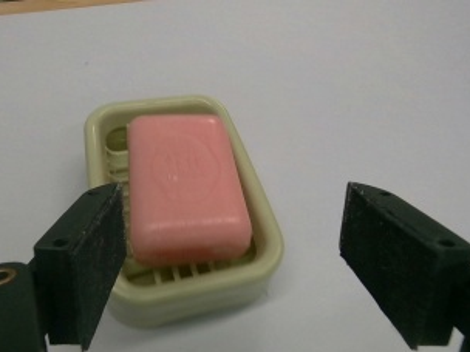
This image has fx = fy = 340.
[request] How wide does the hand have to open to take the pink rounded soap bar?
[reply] 5.1 centimeters
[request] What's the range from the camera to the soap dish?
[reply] 14.1 centimeters
